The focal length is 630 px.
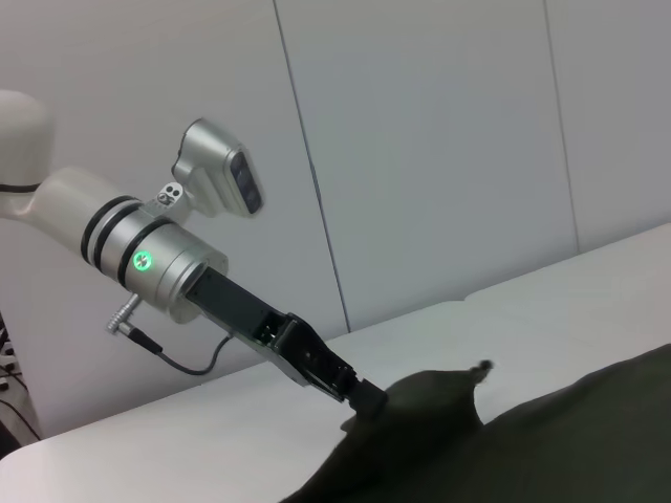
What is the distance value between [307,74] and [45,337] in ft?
1.47

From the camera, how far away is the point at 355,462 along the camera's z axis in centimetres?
50.1

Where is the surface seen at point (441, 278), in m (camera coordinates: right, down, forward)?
(0.143, 0.035, 0.909)

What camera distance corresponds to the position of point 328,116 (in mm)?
814

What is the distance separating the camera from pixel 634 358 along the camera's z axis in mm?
598

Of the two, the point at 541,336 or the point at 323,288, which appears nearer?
the point at 541,336

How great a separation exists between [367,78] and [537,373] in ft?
1.41

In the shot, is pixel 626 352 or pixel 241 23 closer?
pixel 626 352

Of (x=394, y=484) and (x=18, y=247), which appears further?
(x=18, y=247)

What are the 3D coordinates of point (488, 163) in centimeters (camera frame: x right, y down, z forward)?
(20.7, -12.8, 90.2)

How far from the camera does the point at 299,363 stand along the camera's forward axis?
0.45m

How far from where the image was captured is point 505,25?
877mm

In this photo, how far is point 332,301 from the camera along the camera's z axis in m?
0.86

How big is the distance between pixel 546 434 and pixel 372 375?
0.24m

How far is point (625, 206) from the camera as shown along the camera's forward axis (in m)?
0.99

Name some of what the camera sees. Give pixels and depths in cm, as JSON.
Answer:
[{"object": "tabletop", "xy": [209, 419], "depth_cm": 68.8}]

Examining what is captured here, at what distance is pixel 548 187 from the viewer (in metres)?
0.94

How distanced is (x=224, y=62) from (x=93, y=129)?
0.558 feet
